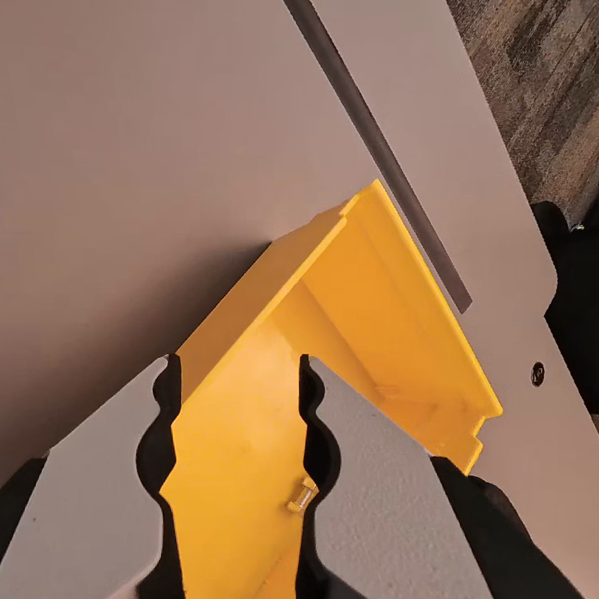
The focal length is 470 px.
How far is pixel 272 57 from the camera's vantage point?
39.4 cm

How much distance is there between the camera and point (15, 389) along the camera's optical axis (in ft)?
0.834

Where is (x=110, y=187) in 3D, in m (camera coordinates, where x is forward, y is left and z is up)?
(0.305, 0.120, 0.066)

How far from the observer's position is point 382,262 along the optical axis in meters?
0.340

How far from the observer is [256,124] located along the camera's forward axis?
0.381 metres

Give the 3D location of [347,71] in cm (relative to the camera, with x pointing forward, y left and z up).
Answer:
(44.4, -3.4, 17.7)

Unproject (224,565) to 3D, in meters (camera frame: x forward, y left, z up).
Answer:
(0.326, 0.057, -0.204)

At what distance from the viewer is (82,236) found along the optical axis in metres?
0.290

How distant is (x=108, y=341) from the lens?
0.959ft

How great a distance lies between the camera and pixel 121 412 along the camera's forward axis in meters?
0.098

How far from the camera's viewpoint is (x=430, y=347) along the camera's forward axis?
37.2cm

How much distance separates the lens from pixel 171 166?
0.334m
